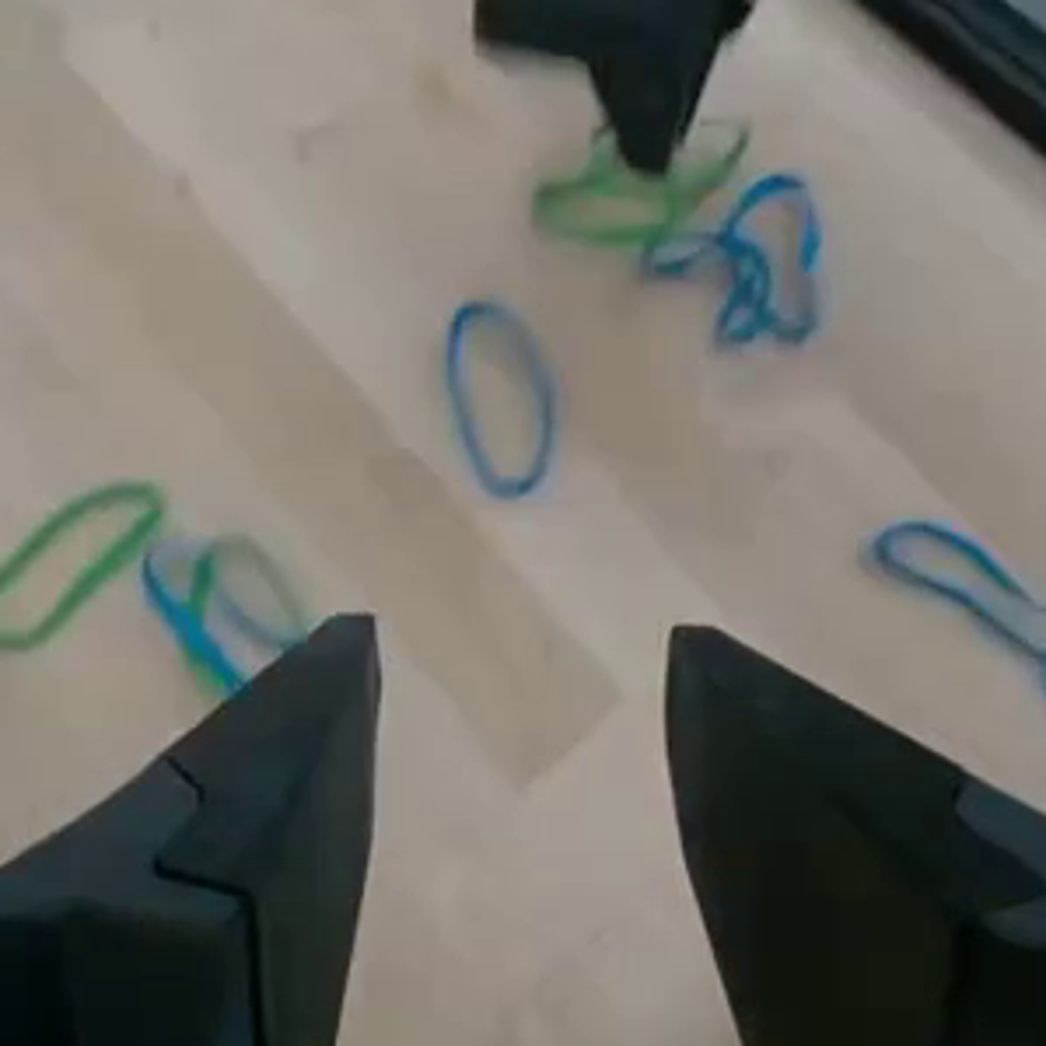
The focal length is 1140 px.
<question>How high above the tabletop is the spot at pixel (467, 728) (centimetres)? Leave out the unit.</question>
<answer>0.0</answer>
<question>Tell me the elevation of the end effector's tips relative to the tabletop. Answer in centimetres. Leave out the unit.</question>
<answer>25.3</answer>
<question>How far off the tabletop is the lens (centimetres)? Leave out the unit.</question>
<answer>35.8</answer>
